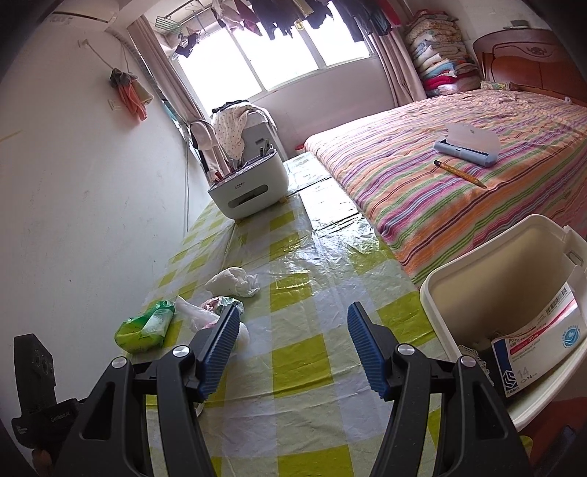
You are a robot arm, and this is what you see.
Input: Along the viewing direction, how far away is the striped bed at 459,184, in metres?
Output: 0.27 meters
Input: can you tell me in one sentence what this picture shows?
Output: it's a bedroom seen from above a table with a shiny checked cover, with black gripper fingers in front, a bed to the right, a white tub with a box in it, and clothes hanging by a bright window.
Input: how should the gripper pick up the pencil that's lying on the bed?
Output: close the fingers gently across the middle of its shaft and lift it straight up so it doesn't drag on the fabric.
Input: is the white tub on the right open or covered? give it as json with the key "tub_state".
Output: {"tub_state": "open"}
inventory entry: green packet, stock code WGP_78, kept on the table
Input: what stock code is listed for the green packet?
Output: the stock code listed is WGP_78.
